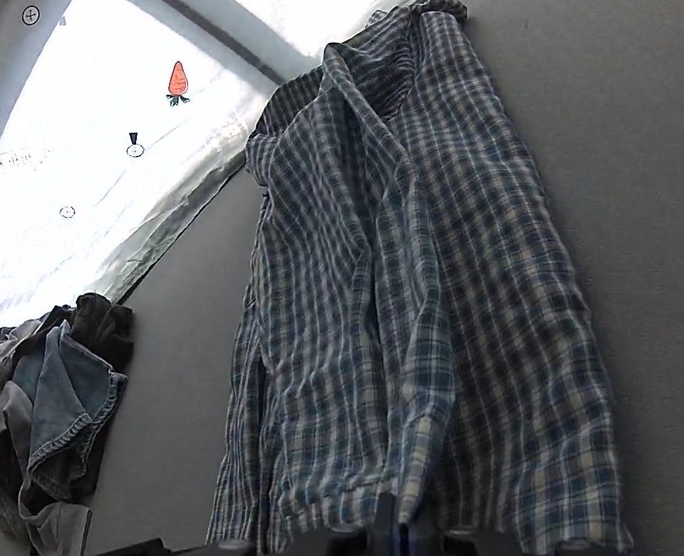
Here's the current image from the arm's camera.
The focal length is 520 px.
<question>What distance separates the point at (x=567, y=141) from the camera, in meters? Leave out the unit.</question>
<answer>0.277</answer>
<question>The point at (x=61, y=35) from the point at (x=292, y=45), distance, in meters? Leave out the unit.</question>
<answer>0.322</answer>
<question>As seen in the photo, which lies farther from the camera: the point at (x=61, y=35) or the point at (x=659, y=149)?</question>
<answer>point at (x=61, y=35)</answer>
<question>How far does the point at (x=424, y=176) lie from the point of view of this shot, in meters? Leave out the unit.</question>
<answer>0.304</answer>
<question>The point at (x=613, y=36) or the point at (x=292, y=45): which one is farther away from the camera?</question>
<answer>point at (x=292, y=45)</answer>
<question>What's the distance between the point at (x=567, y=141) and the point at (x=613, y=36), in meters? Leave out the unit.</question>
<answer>0.108</answer>
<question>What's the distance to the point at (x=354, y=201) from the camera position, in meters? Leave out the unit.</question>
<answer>0.319</answer>
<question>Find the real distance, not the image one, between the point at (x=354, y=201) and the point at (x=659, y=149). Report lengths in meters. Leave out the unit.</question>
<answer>0.178</answer>
